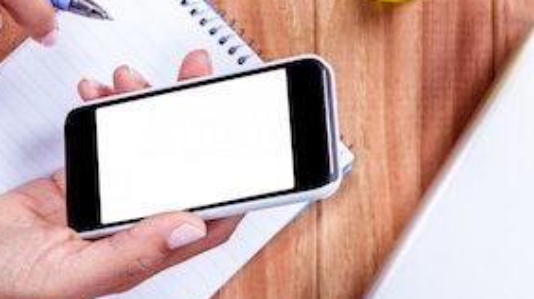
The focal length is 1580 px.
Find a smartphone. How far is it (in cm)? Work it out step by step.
Position in the image: (203, 146)
Edges: (67, 176), (336, 118)
Apparent size = √((336 - 67)² + (176 - 118)²) = 275 px
Actual size ≈ 10.8 cm
Depth = focal length · actual size / apparent size = 1580 · 10.8 / 275 = 62.1 cm
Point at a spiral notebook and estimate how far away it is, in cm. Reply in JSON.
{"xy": [19, 152], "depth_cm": 70.3}
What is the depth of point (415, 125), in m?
0.720
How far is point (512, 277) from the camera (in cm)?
63.4
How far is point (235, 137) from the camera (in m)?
0.618
